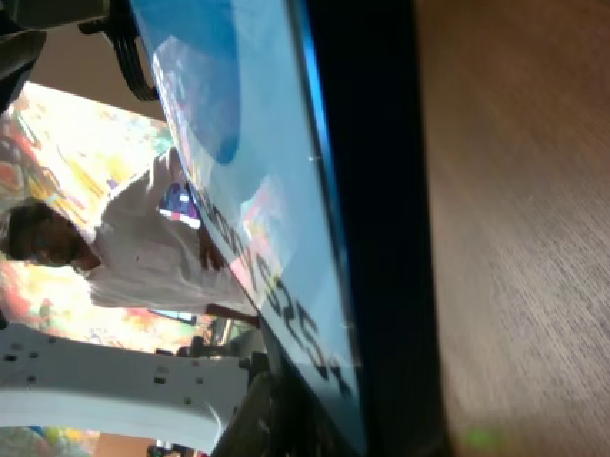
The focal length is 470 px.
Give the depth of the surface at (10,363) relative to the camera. Approximately 32.2 cm.
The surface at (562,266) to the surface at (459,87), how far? Approximately 29.1 cm.
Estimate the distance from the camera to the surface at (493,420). Approximately 34.0 cm.
